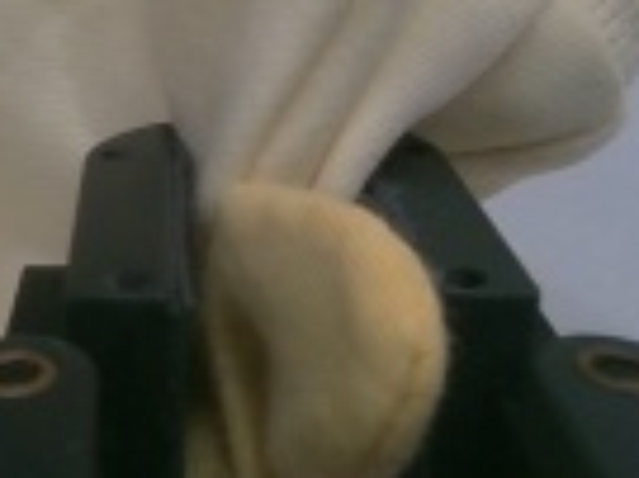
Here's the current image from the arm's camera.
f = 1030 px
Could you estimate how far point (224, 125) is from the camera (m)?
0.089
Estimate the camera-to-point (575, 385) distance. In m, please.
0.072
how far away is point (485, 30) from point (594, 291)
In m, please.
0.109
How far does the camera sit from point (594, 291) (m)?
0.192
